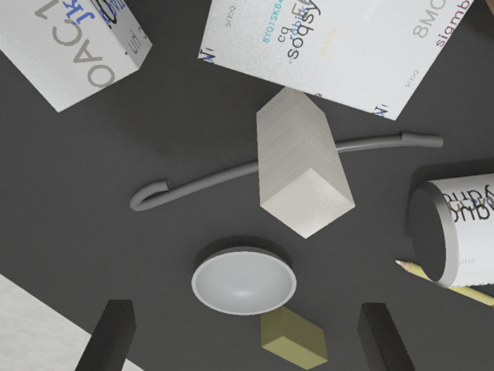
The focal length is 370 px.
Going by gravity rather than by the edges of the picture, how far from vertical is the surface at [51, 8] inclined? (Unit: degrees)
90 degrees
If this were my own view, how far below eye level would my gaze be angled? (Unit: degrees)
51 degrees
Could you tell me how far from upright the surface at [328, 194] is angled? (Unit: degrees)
90 degrees
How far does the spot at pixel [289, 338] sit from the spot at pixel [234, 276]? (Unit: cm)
7.4 centimetres
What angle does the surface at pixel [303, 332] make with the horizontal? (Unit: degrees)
90 degrees
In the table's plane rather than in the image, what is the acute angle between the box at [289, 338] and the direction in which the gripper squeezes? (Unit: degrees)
44 degrees
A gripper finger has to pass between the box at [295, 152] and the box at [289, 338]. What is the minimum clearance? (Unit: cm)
17.4 centimetres
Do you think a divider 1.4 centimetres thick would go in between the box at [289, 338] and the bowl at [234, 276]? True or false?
True
